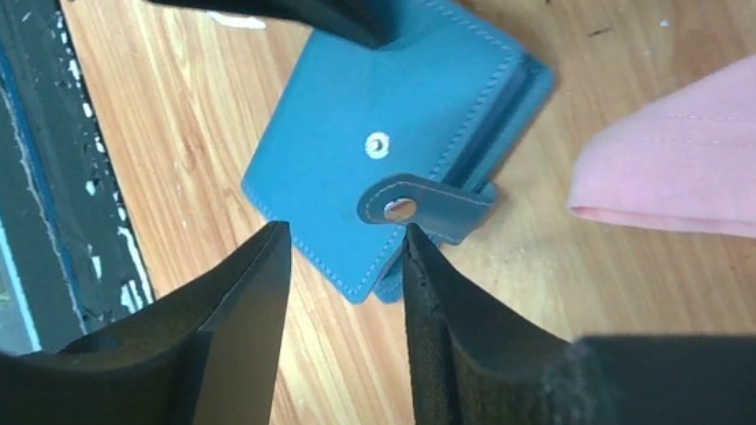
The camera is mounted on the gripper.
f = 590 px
[request] How far must the arm move sideways so the gripper is aligned with the card holder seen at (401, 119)?
[reply] right 17 millimeters
[request] What forward advance puts the fingertips level with the card holder?
[reply] 52 millimeters
